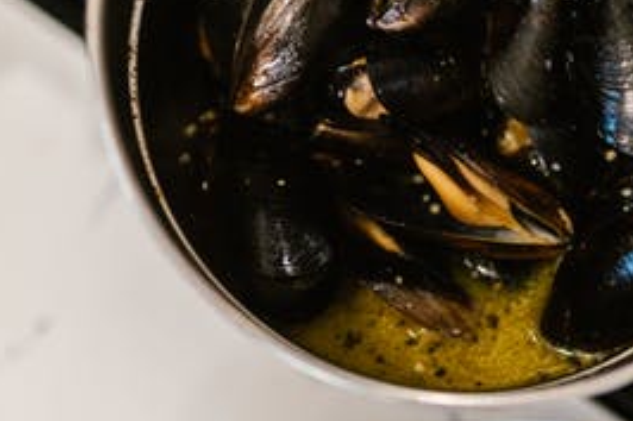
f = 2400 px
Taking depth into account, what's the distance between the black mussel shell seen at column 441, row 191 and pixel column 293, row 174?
Approx. 3.4 cm

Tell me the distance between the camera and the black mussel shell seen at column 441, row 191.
Approx. 54.9 cm

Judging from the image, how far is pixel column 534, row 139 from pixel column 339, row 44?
Approx. 5.2 cm

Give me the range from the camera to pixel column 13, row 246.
Approx. 63.4 cm

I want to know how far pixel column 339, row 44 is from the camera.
Approx. 56.5 cm

